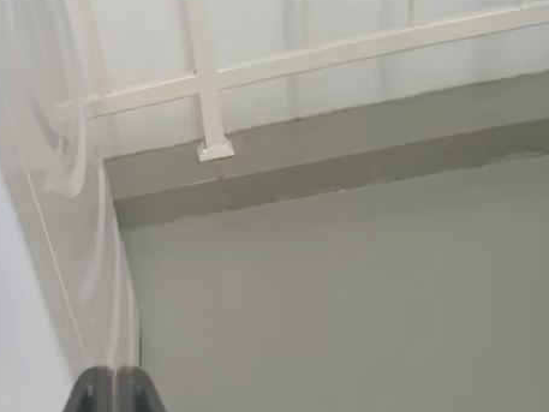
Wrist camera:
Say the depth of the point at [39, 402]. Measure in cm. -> 39.4 cm.
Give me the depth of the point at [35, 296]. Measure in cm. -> 35.6 cm.
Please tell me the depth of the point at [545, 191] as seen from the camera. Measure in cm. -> 105.3 cm.
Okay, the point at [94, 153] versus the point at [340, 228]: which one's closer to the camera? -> The point at [94, 153].
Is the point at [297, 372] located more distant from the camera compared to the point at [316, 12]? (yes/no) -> No.
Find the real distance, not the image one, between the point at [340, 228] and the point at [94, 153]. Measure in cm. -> 49.9 cm.
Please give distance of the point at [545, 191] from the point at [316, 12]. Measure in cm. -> 47.4 cm.
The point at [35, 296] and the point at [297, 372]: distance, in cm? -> 43.1 cm.
